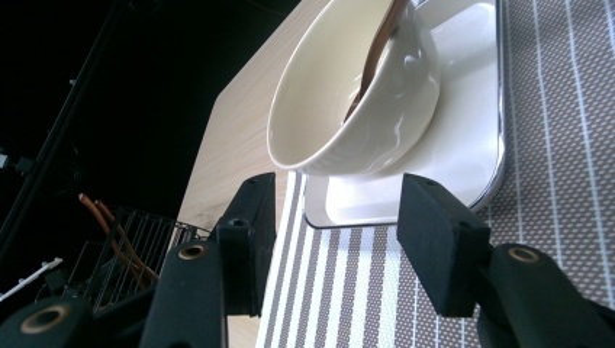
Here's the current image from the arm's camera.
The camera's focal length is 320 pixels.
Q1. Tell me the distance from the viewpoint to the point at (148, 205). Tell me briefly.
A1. That's 123 cm.

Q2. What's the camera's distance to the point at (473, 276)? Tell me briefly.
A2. Roughly 7 cm from the viewpoint.

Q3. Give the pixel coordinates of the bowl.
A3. (341, 109)

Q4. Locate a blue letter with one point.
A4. I can't find the blue letter in this picture.

